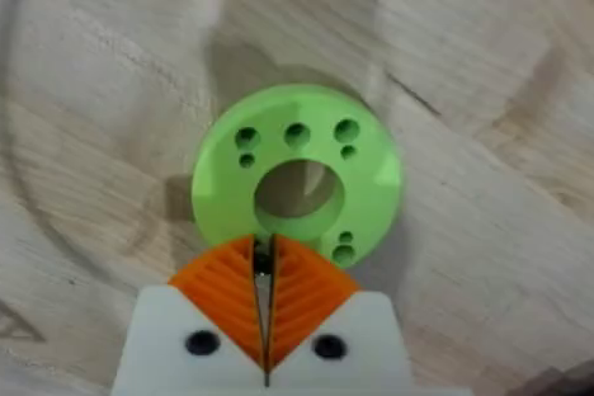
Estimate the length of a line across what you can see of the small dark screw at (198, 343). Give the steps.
Actual span ≈ 1.0 cm
Opposite edges: (185, 343), (218, 343)
Apparent span = 218 − 185 = 33 px
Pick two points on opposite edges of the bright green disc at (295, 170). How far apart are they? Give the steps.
Actual span ≈ 8.2 cm
Opposite edges: (200, 154), (400, 188)
Apparent span = √((400 − 200)² + (188 − 154)²) = 203 px
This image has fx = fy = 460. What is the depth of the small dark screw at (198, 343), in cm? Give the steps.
Distance from the camera = focal length × actual span ÷ apparent span = 460 × 1.0 ÷ 33 = 13.9 cm
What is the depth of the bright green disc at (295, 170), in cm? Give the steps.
Distance from the camera = focal length × actual span ÷ apparent span = 460 × 8.2 ÷ 203 = 18.6 cm
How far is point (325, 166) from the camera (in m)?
0.203
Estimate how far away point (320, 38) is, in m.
0.179
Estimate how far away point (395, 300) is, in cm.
24.6
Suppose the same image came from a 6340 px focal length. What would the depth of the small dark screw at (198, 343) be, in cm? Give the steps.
Distance from the camera = focal length × actual span ÷ apparent span = 6340 × 1.0 ÷ 33 = 192.1 cm
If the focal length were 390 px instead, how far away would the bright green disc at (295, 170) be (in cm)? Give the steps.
Distance from the camera = focal length × actual span ÷ apparent span = 390 × 8.2 ÷ 203 = 15.8 cm
